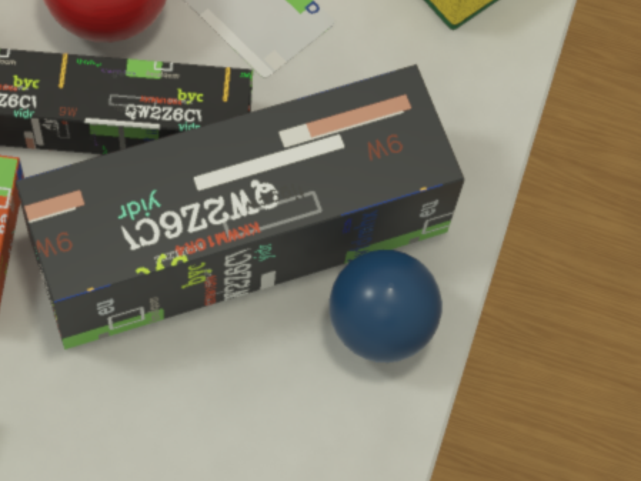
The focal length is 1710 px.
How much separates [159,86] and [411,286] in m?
0.17

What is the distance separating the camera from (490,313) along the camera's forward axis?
6.138ft

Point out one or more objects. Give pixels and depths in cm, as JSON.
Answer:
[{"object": "box", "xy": [240, 204], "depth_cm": 83.1}, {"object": "card", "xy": [249, 0], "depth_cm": 95.2}]

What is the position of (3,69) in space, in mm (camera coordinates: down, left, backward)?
(-89, 165, -885)

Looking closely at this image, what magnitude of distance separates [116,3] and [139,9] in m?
0.01

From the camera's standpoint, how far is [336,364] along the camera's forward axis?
2.869 feet

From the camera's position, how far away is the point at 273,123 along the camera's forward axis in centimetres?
84.8

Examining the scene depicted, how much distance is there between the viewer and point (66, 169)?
832 millimetres

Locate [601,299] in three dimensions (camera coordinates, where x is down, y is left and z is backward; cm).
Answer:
(6.4, -30.8, -188.5)

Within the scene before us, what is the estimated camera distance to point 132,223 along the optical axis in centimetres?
82.3

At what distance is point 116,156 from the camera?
837 mm

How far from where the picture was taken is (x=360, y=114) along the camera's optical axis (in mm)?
853

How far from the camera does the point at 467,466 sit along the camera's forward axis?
180.3 cm
